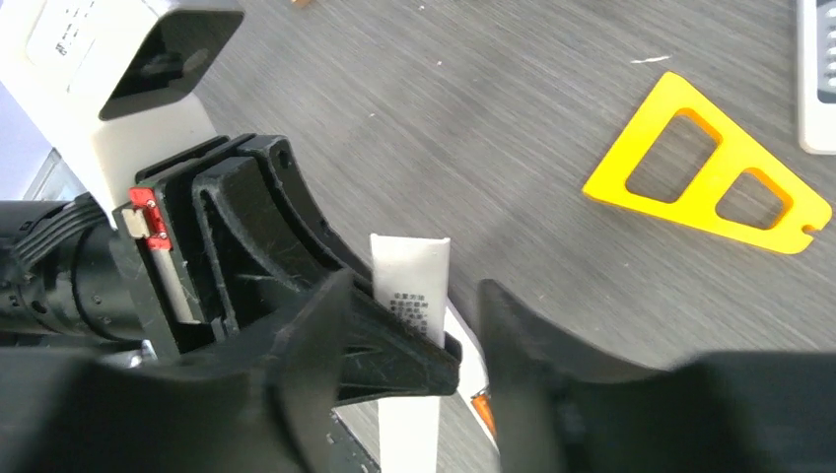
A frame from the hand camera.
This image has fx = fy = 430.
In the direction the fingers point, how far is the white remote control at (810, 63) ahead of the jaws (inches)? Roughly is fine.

6

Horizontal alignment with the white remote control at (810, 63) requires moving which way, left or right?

right

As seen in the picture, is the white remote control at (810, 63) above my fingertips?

yes

